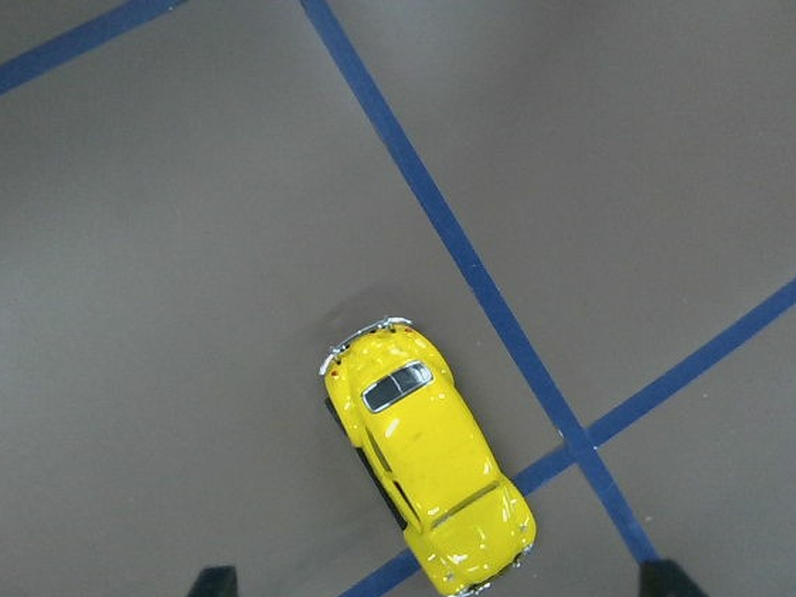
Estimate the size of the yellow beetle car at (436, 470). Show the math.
Actual size ≈ 10.7 cm
Edges: (356, 332), (497, 574)
Size in the image = √((497 - 356)² + (574 - 332)²) = 280 px
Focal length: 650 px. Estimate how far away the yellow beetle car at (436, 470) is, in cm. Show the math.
Depth = focal length × actual size / size in the image = 650 × 10.7 / 280 = 24.8 cm
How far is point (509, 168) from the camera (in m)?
0.280
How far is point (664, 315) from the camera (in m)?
0.289
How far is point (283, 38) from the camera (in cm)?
26.7
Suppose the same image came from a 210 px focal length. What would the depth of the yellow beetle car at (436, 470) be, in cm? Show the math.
Depth = focal length × actual size / size in the image = 210 × 10.7 / 280 = 8.0 cm
